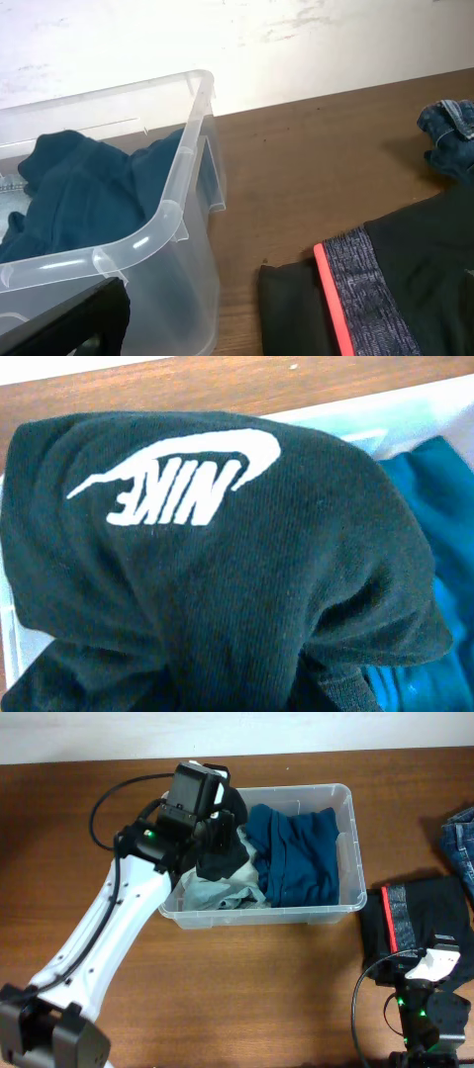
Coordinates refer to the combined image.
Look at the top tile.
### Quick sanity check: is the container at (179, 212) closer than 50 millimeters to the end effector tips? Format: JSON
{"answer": false}

